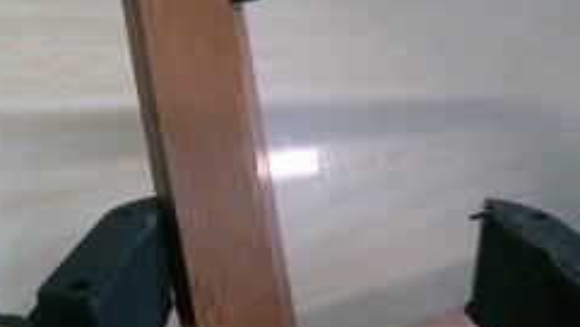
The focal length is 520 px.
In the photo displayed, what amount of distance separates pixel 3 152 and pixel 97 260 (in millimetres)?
104

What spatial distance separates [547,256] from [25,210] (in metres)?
0.135

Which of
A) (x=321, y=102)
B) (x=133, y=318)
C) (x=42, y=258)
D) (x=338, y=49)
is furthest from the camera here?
(x=338, y=49)

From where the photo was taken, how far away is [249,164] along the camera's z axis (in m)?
0.087

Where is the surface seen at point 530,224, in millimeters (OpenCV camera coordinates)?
(37, 10, 81)

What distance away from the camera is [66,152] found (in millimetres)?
164

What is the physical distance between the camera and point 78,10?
0.198 m

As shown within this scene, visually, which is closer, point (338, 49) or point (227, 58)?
point (227, 58)

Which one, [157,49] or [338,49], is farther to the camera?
[338,49]

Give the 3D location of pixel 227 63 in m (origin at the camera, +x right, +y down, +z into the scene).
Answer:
(-0.010, -0.016, 0.086)

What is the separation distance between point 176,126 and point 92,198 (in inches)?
3.62

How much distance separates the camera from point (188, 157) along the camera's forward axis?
8.1 centimetres

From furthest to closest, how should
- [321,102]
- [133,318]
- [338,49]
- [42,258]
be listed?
[338,49]
[321,102]
[42,258]
[133,318]

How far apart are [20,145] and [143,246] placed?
10.3cm

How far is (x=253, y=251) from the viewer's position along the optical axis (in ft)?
0.281

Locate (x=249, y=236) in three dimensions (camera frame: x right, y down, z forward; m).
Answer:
(-0.007, 0.012, 0.086)

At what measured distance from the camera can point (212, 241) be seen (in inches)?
3.22

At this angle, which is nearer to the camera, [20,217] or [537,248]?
[537,248]

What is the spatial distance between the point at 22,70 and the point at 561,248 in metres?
0.166

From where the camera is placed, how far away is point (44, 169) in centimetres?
15.8

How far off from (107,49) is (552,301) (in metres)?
0.172

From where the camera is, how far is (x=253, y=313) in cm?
8.4

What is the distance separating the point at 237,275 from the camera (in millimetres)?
83
